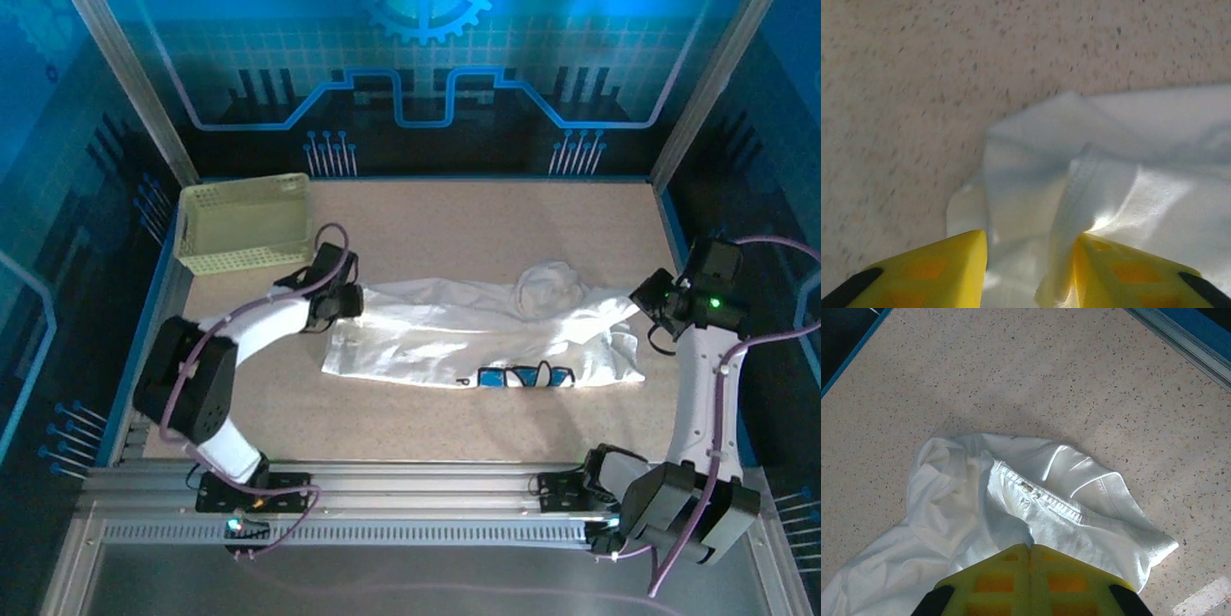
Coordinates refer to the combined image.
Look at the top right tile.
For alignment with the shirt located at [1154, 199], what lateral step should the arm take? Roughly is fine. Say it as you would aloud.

Right: seven centimetres.

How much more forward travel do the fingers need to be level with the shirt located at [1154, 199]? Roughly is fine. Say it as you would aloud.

Five centimetres.

